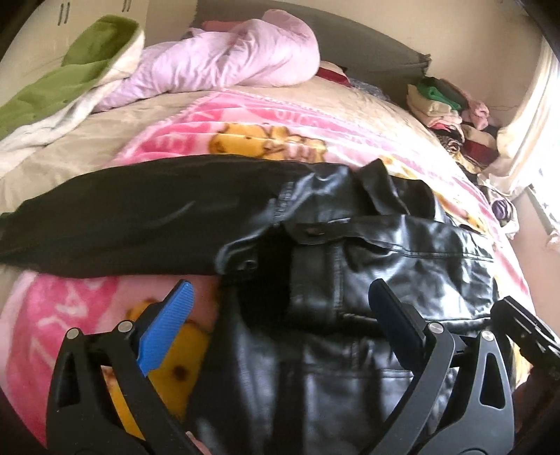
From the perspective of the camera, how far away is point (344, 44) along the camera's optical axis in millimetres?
1284

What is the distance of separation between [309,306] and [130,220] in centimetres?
18.0

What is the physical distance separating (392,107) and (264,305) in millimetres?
1584

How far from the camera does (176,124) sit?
33.9cm

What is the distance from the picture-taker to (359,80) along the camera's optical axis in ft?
4.80

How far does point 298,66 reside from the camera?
0.72 metres

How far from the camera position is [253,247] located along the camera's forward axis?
18.3cm

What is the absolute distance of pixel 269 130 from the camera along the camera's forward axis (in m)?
0.40

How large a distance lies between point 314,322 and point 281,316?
0.03 m

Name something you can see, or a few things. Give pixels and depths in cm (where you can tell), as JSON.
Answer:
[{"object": "pink blanket", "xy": [63, 315]}, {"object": "lilac quilted coat", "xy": [224, 60], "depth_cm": 54.0}, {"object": "plush green-and-cream throw", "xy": [70, 81]}]

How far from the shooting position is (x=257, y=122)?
0.41 meters

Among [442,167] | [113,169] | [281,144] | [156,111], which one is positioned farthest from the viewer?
[442,167]

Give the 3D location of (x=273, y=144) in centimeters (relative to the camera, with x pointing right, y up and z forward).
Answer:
(-1.0, 13.0, 34.2)

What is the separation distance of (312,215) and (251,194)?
7.2 cm

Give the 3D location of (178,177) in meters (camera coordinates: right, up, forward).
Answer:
(-0.115, 0.052, 0.223)

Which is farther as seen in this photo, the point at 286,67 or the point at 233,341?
the point at 286,67

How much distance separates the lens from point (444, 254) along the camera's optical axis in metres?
0.24

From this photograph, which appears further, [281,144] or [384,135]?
[384,135]
